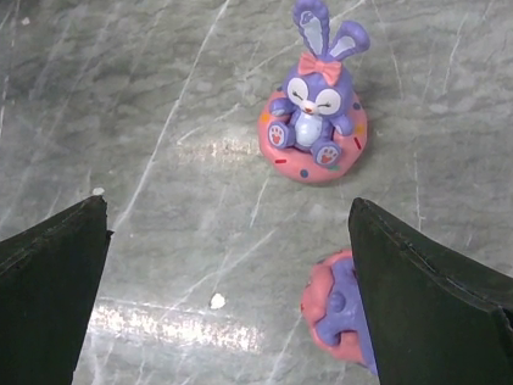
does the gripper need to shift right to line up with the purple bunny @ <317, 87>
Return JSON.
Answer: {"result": true}
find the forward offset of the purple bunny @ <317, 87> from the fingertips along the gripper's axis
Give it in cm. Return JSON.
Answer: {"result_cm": 9.8}
